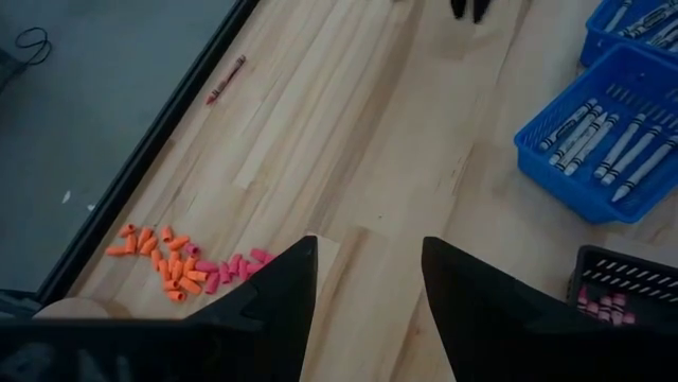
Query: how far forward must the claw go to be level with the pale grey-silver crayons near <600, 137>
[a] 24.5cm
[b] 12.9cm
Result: a
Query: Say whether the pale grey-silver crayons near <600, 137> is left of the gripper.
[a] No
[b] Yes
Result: a
